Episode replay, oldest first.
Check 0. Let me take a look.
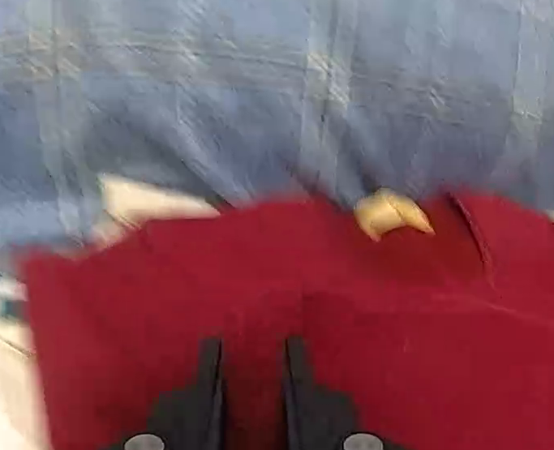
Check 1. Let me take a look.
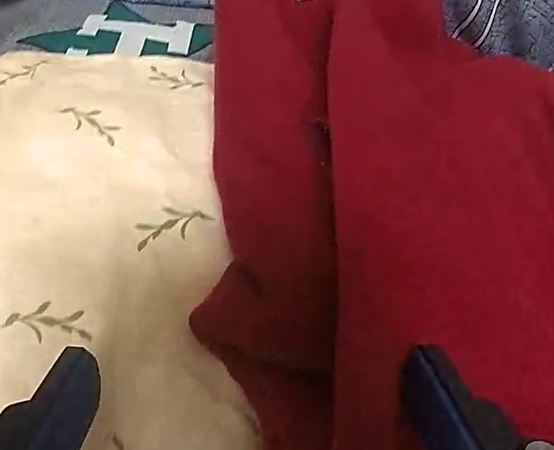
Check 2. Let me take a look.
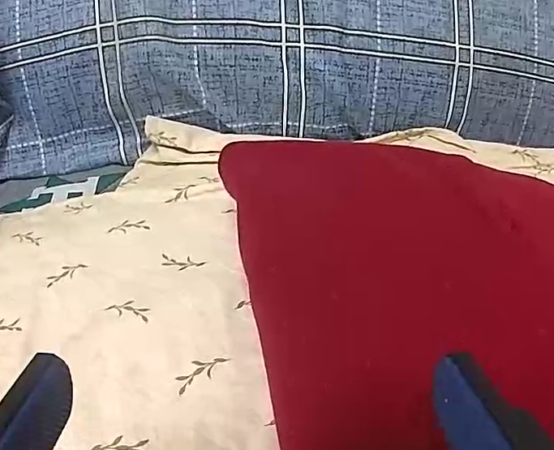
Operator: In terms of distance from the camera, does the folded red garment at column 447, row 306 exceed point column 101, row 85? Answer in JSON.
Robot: {"value": false}
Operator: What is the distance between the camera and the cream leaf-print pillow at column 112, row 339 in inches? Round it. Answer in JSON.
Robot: {"value_in": 9}
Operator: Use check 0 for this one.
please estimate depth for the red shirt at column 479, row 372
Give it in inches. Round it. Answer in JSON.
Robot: {"value_in": 8}
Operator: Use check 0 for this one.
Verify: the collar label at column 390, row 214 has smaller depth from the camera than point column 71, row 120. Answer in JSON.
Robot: {"value": false}
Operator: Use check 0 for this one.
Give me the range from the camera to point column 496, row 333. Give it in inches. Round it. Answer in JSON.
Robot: {"value_in": 9}
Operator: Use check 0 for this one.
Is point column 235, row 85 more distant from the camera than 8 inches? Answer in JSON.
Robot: {"value": true}
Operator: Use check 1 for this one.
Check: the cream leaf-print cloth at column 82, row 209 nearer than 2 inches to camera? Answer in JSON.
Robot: {"value": false}
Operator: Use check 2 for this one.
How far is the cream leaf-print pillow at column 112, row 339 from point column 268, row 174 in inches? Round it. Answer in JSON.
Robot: {"value_in": 4}
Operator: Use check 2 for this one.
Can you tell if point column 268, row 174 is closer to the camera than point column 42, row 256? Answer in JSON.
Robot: {"value": true}
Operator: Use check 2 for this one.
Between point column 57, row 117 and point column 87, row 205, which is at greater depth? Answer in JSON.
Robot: {"value": "point column 57, row 117"}
